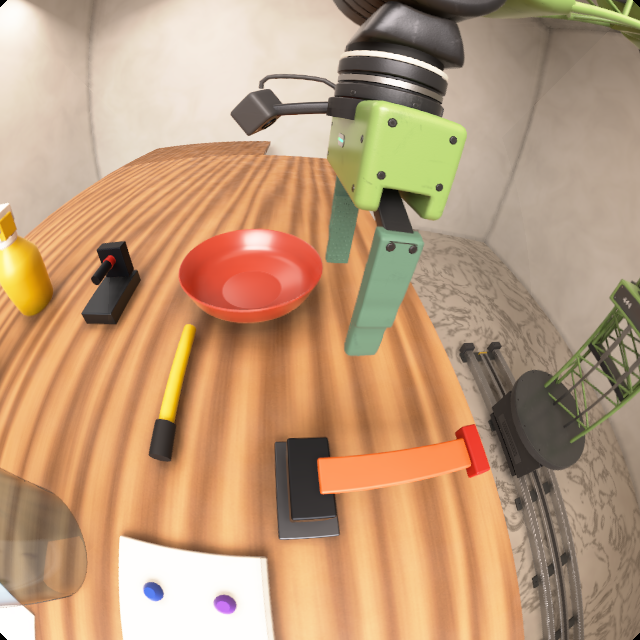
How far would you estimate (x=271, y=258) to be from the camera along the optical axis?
410mm

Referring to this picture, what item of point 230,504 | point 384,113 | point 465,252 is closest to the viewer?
point 384,113

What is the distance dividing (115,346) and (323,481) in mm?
296

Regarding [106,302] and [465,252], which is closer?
[106,302]

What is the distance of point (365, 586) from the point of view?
14.0 centimetres

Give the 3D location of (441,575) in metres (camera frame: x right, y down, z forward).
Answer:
(0.107, 0.225, 0.143)

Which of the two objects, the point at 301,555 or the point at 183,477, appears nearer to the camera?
the point at 301,555

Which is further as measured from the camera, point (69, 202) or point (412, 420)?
point (69, 202)

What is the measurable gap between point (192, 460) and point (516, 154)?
3.173 m

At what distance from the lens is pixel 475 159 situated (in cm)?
190.8

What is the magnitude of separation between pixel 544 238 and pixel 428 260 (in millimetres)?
1179

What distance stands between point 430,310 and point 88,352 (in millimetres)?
1648

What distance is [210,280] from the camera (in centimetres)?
36.1

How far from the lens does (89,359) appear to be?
0.251m

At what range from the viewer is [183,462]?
0.200m

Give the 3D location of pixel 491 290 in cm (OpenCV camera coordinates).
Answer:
(138.9, -23.9, 187.1)

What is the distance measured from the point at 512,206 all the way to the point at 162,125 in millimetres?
3281

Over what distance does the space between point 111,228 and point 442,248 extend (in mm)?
2435

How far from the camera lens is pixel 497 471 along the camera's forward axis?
2.854ft

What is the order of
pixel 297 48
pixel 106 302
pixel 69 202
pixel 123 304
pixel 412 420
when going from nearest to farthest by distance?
pixel 412 420 → pixel 106 302 → pixel 123 304 → pixel 69 202 → pixel 297 48

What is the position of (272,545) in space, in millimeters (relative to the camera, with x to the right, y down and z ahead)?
(-38, 182, 162)

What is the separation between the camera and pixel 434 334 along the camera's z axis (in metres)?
0.356

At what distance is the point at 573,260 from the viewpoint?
1445mm
